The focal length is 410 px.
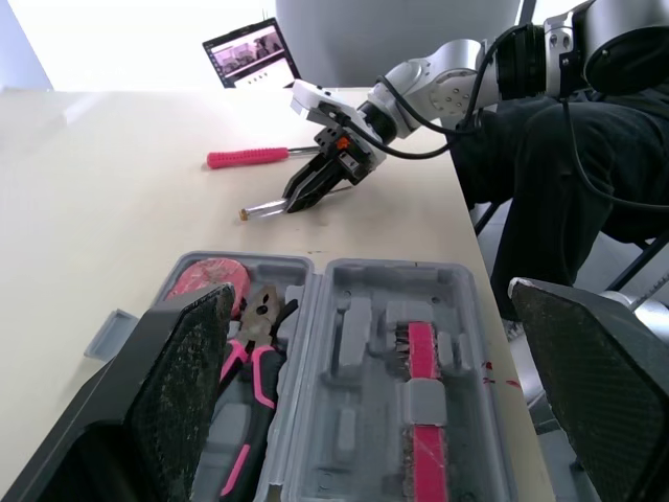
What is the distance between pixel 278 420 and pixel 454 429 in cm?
10.1

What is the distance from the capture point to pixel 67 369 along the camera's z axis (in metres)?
0.297

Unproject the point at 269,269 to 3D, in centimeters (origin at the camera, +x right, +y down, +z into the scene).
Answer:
(-5.3, 1.3, 33.4)

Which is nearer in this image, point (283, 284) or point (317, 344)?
point (317, 344)

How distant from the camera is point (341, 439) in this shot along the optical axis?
238 millimetres

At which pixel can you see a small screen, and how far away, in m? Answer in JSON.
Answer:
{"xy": [247, 50], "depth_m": 0.922}

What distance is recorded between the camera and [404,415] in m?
0.236

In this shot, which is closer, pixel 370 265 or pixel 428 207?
pixel 370 265

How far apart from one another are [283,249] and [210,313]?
296 mm

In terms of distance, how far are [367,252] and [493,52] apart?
0.657 feet

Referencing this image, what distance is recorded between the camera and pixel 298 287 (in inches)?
12.39

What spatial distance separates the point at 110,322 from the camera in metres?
0.282

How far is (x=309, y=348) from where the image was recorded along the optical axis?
0.889ft

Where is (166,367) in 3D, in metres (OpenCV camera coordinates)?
(-0.026, 0.018, 0.065)

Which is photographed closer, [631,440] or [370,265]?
[631,440]

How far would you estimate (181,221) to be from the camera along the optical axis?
1.402ft

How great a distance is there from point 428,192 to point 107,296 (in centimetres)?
31.9

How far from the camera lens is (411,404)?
0.777 feet
